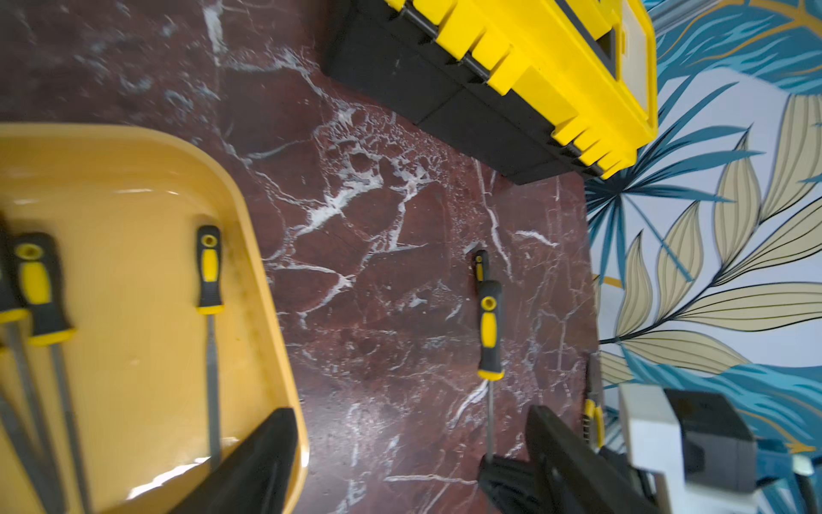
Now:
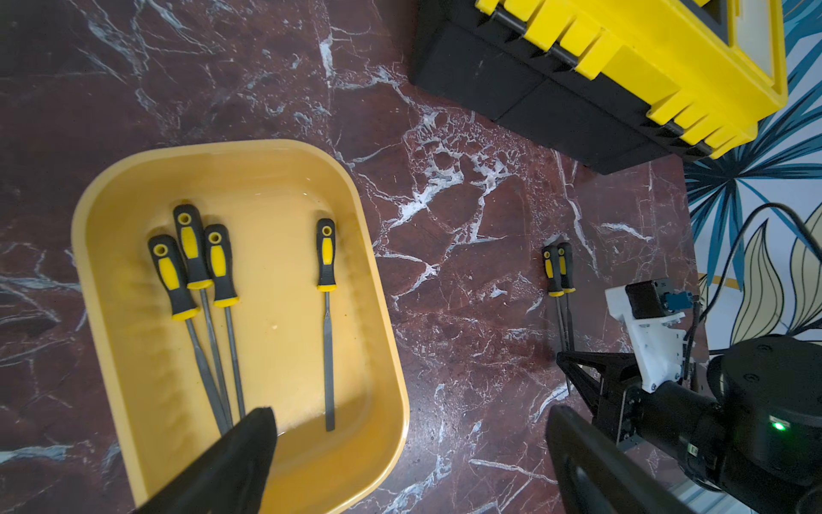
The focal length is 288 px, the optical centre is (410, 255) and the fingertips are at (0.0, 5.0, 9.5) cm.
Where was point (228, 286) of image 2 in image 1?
[56, 316]
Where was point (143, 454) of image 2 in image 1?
out of view
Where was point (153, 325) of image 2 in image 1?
out of view
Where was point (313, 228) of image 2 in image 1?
[191, 237]
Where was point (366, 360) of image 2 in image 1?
[263, 389]
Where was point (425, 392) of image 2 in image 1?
[336, 415]
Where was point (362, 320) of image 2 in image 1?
[257, 344]
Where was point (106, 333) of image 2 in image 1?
out of view
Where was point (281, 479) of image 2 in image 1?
out of view
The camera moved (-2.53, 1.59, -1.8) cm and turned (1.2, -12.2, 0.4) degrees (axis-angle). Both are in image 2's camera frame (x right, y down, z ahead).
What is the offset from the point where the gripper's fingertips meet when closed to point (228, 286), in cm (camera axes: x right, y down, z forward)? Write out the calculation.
Match in image 1: (56, 316)
Lens distortion: small
With the camera's turn undone = (56, 316) rotated by (-1.2, 12.2, -0.4) degrees = (179, 312)
Shift in x = 179 − 228 = -49 px
Pixels from centre = 179 − 410 = -231 px
Depth = (focal length × move right − pixels from centre × move ahead) ÷ shift = (288 × (-2.53) − (-231) × (-1.8)) ÷ (-49) = (-728.64 − 415.8) ÷ (-49) = -1144.44 ÷ (-49) = 23.4 cm
Right of the camera ≈ -14.8 cm
Down from the camera ≈ 2.3 cm
Offset = (right, down, depth) − fingertips = (-14.8, 2.3, 23.4) − (0.0, 5.0, 9.5) = (-14.8, -2.7, 13.9) cm
If I closed now, would that point be between the fingertips? no
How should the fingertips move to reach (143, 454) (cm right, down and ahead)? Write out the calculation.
Match in image 1: out of view, so can't triangulate
Depth by eye ≈ 16.2 cm
Right of the camera ≈ -15.1 cm
Down from the camera ≈ 10.5 cm
Offset = (right, down, depth) − fingertips = (-15.1, 10.5, 16.2) − (0.0, 5.0, 9.5) = (-15.1, 5.5, 6.7) cm
If I closed now, would that point be between the fingertips? no
